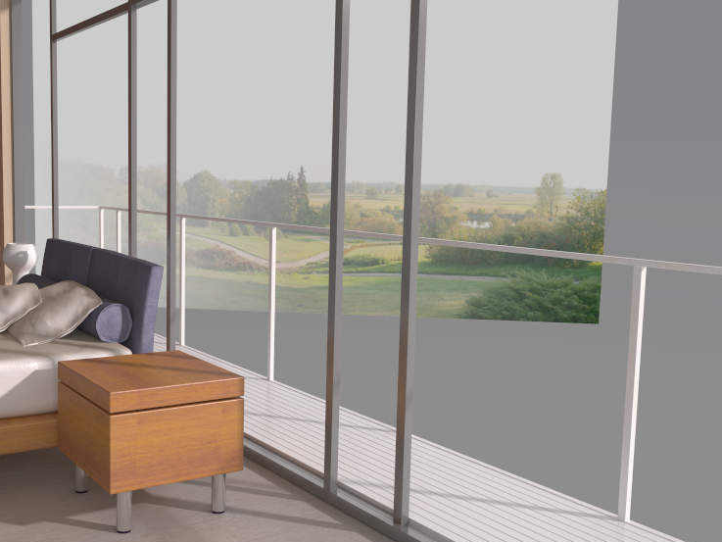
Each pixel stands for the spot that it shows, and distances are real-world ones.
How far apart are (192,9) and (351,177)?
6.40m

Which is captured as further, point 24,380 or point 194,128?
point 194,128

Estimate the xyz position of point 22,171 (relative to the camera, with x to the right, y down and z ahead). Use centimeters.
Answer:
(-296, -87, 742)

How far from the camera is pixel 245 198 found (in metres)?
24.3

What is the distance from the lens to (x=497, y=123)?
935 inches

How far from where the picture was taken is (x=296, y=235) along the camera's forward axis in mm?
24318

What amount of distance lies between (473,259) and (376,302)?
292cm

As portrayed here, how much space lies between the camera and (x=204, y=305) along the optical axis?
24.7 meters

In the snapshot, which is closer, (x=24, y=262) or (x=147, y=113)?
(x=24, y=262)

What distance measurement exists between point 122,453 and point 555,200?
21732 millimetres

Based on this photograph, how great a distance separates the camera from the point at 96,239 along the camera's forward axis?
24628mm

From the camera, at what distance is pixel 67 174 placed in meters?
24.5

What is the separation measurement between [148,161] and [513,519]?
880 inches

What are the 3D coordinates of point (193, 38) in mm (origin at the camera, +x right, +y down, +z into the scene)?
(-4649, -6441, 23935)

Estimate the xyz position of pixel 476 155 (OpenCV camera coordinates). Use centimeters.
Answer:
(312, -313, 2384)

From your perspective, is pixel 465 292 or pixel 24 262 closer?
pixel 24 262

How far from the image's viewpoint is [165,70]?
24.1 m

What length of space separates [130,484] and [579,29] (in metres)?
22.4

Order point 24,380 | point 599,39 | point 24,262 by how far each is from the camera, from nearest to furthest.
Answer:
point 24,380
point 24,262
point 599,39

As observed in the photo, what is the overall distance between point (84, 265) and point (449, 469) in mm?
2289

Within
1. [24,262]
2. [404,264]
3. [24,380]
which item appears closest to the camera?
[404,264]

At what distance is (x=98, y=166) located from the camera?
24.4 meters

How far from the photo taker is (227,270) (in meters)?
24.5
